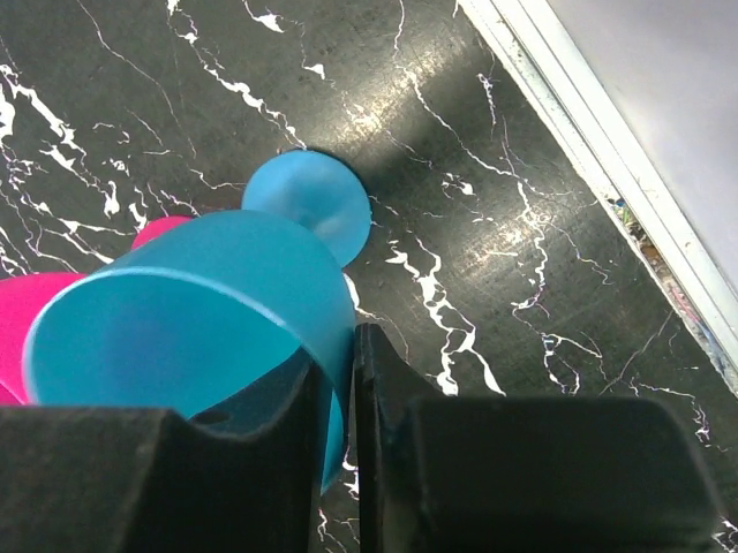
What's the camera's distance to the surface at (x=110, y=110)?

26.4 cm.

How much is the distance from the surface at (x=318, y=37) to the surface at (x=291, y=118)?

4.4 cm.

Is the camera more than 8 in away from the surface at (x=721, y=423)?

Yes.

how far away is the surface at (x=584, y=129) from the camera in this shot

24.0 cm.

